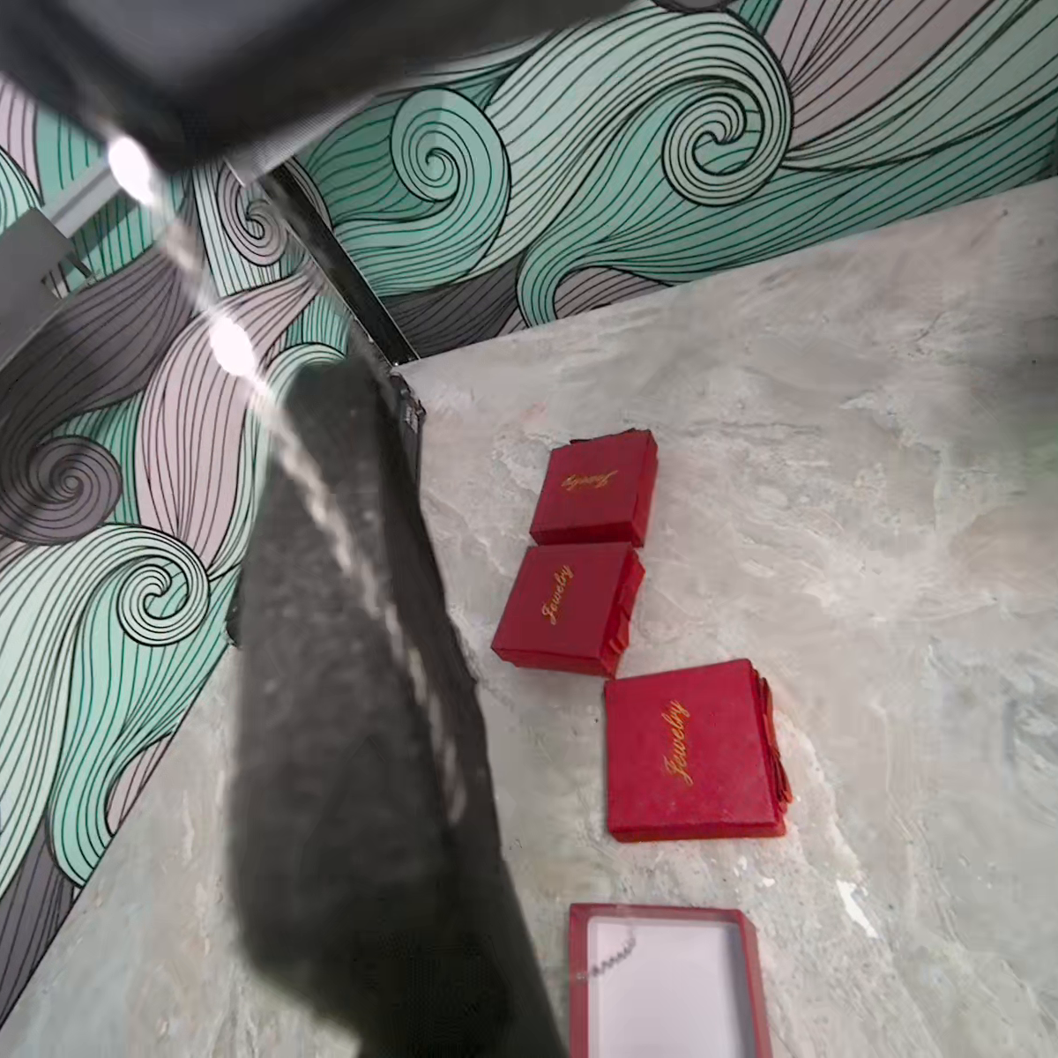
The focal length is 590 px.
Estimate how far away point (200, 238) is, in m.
0.699
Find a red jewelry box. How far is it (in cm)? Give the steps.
Position in the image: (689, 725)
Endpoints: (607, 753), (777, 748)
Apparent size = sqrt((777 - 607)^2 + (753 - 748)^2) = 170 px
Real size ≈ 8.7 cm
Distance from the camera = focal length * real size / apparent size = 590 * 8.7 / 170 = 30.2 cm
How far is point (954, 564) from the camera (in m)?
0.319
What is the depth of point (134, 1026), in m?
0.450
